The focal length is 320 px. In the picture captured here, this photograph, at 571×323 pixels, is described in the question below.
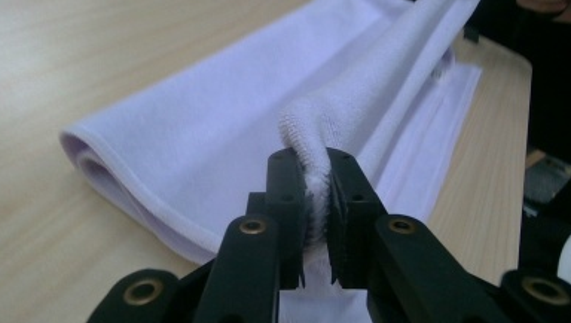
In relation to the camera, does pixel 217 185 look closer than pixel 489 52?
Yes

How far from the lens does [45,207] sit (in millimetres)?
157

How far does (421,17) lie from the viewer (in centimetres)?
23.7

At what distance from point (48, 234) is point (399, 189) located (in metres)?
0.205

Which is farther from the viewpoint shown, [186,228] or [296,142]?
[186,228]

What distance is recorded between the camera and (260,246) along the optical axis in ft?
0.212

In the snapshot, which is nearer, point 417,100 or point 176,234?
point 176,234

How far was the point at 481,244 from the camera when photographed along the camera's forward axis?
0.212 meters

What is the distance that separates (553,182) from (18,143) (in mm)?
1764

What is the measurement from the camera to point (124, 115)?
17.0 centimetres

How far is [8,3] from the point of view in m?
0.245

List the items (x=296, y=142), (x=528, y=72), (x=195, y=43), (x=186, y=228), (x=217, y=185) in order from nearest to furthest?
(x=296, y=142)
(x=186, y=228)
(x=217, y=185)
(x=195, y=43)
(x=528, y=72)

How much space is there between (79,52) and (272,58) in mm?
145

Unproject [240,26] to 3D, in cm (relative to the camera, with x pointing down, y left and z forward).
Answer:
(-13.2, 4.5, 31.1)

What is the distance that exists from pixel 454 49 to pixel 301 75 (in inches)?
9.64

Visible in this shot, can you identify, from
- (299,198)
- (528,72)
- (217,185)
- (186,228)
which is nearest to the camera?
(299,198)

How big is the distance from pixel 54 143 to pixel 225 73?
11.5 cm

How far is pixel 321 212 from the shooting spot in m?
0.092

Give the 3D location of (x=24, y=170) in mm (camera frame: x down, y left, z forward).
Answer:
(5, 138, 166)

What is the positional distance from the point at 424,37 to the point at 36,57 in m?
0.277

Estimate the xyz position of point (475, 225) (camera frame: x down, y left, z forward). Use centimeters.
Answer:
(4.3, -12.8, 22.2)

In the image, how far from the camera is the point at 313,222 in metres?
0.092

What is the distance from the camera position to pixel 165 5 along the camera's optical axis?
0.302 m
